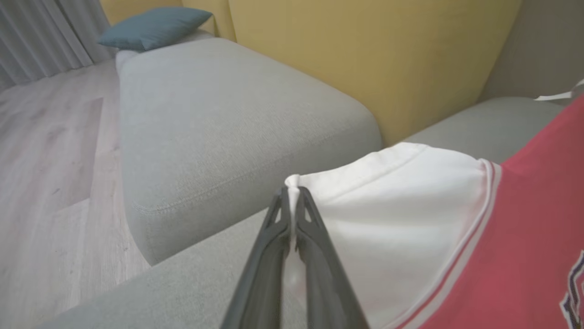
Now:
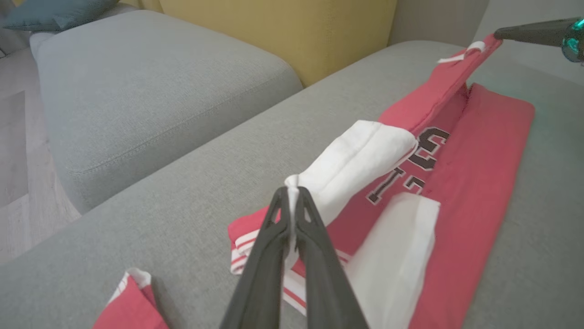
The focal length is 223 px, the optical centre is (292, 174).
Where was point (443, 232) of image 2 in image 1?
out of view
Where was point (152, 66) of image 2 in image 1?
[230, 102]
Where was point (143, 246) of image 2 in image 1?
out of view
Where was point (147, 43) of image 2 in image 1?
[224, 75]
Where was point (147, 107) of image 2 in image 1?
[224, 147]
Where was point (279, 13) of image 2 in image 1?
[366, 58]
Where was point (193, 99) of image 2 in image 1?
[270, 144]
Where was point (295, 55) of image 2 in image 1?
[376, 101]
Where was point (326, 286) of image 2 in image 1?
on the gripper
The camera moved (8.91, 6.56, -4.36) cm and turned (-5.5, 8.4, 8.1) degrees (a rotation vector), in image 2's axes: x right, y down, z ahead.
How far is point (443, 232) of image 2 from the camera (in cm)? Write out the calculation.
Match in image 1: out of view, so can't triangulate
Depth by eye: about 19.5 cm
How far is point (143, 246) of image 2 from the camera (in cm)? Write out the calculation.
Match in image 1: out of view, so can't triangulate
Depth by eye: about 21.7 cm
